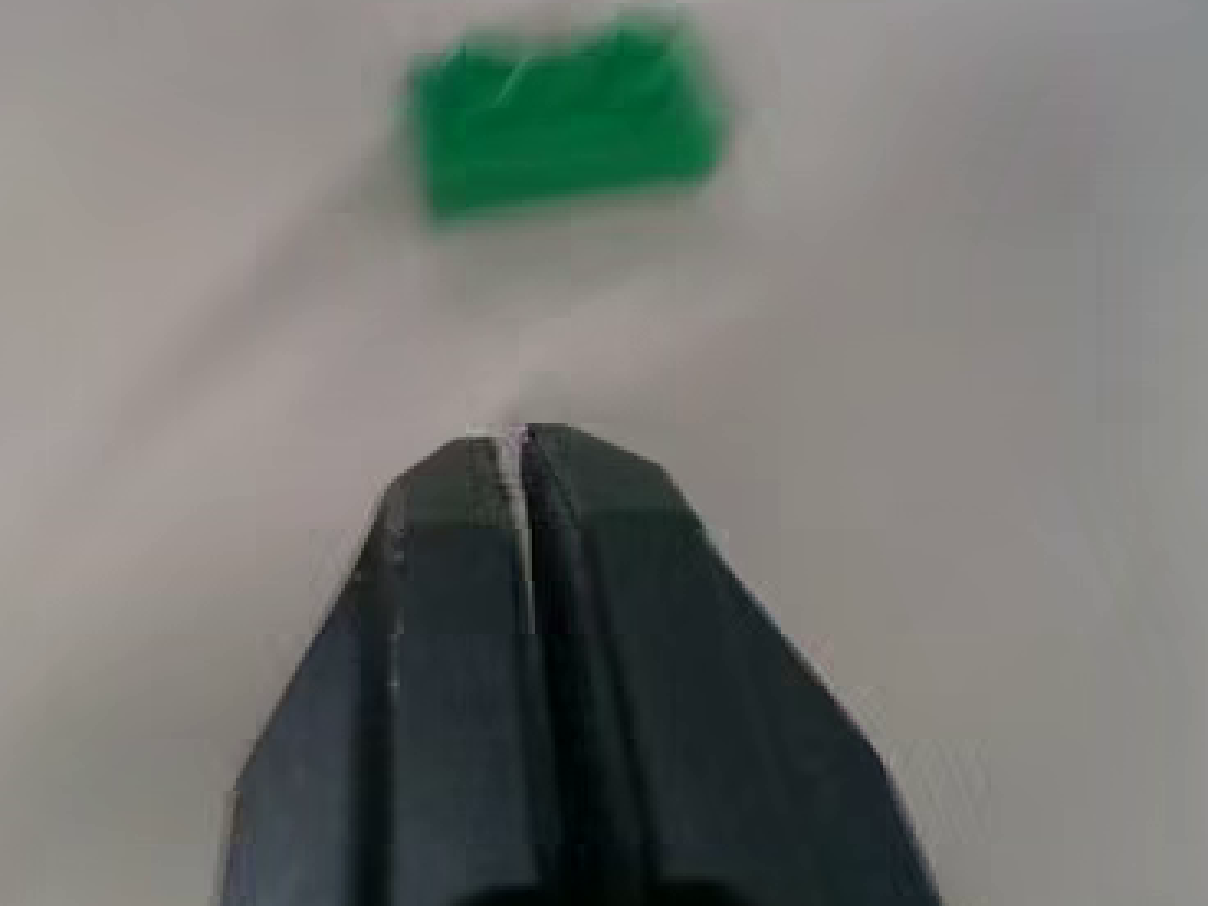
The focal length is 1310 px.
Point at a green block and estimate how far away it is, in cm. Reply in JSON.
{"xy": [562, 119], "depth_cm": 13.4}
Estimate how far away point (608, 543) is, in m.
0.074
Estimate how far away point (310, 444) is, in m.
0.121
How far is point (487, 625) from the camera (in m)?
0.069
